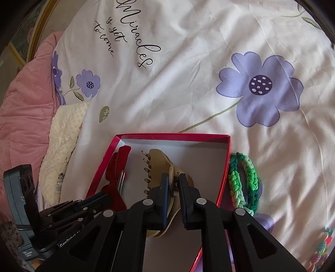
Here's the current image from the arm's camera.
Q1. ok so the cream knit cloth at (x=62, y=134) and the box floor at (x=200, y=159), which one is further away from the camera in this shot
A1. The cream knit cloth.

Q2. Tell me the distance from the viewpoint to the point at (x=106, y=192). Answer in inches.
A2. 6.9 in.

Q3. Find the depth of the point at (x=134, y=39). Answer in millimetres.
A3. 244 mm.

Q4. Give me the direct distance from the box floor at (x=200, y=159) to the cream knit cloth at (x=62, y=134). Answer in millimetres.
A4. 561 mm.

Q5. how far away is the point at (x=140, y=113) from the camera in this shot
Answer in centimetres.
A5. 25.3 cm.

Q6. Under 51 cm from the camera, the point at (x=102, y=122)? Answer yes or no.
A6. Yes.

